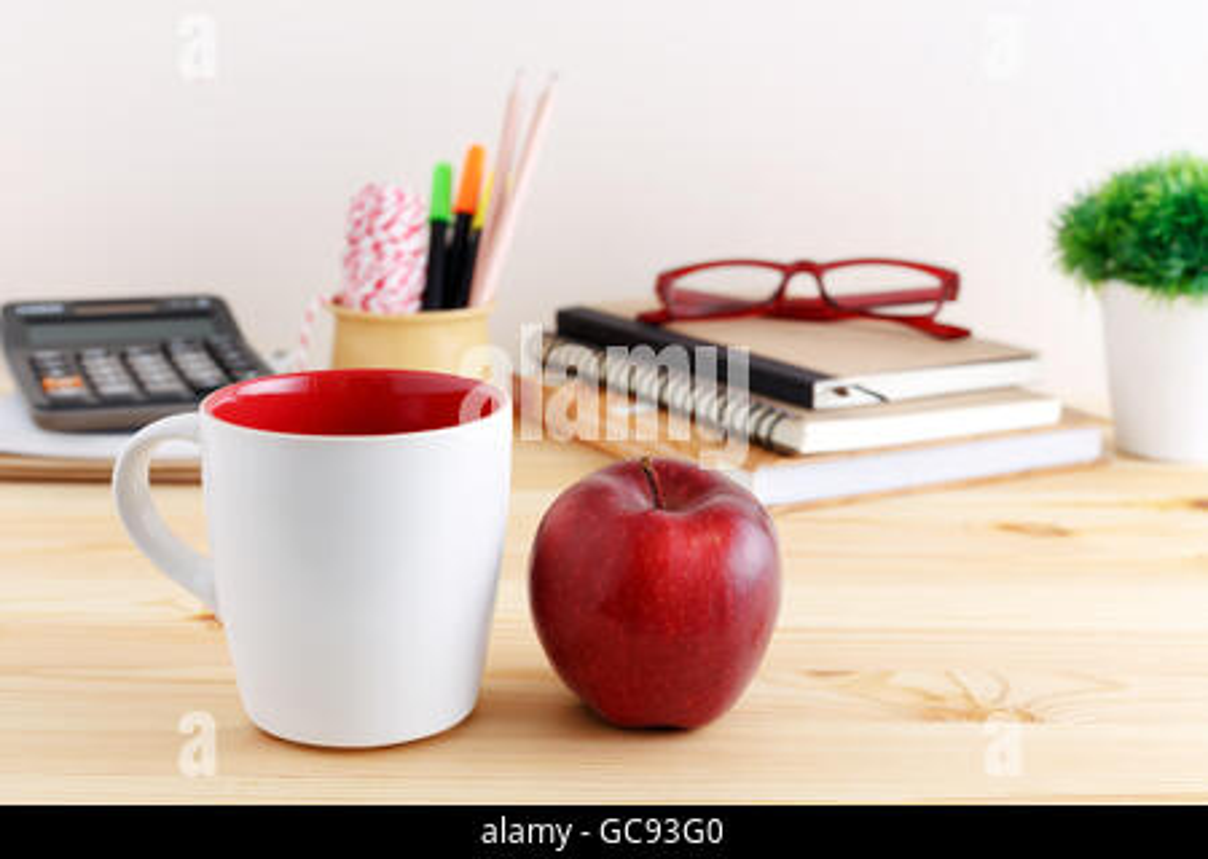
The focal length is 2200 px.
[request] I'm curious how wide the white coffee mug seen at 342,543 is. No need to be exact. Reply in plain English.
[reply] From the image, the width of the white coffee mug seen at 342,543 is estimated at 9 centimetres.
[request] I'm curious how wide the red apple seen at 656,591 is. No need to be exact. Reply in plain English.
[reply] From the image, the width of the red apple seen at 656,591 is estimated at 7 centimetres.
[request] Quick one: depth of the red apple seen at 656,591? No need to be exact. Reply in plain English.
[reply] The depth at the red apple seen at 656,591 is 63 centimetres.
